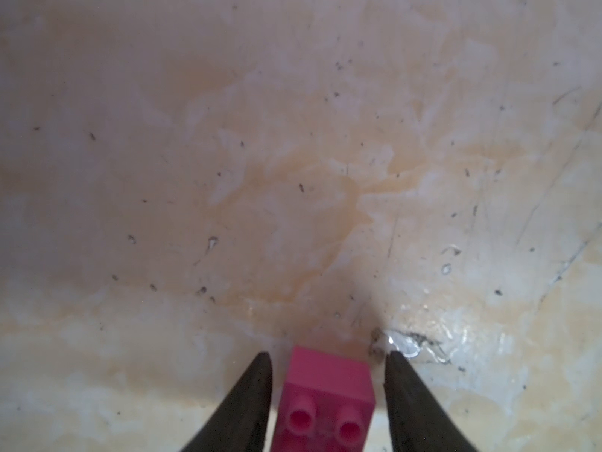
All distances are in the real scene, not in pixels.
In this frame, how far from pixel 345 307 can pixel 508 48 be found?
0.343 ft

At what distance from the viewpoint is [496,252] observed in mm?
89

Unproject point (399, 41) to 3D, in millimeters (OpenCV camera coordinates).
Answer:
(35, -60, 84)

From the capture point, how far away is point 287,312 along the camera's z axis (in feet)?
0.338

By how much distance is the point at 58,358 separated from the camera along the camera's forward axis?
0.390 ft

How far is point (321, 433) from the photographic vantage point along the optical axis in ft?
0.277

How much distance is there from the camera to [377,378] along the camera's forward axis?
10.2 cm

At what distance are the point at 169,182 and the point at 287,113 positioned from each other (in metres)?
0.051

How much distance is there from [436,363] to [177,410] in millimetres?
111

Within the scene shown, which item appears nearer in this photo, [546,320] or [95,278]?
[546,320]

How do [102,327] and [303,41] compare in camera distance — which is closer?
[303,41]

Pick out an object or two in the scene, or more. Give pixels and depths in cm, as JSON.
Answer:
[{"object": "pink brick", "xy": [326, 391], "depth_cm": 8.3}]

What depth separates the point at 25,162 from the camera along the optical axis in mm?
108

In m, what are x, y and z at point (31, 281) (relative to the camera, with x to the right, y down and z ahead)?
(-0.109, 0.021, 0.115)

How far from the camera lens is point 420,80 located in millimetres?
85

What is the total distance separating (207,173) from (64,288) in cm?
7.6

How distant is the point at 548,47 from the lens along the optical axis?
0.078m
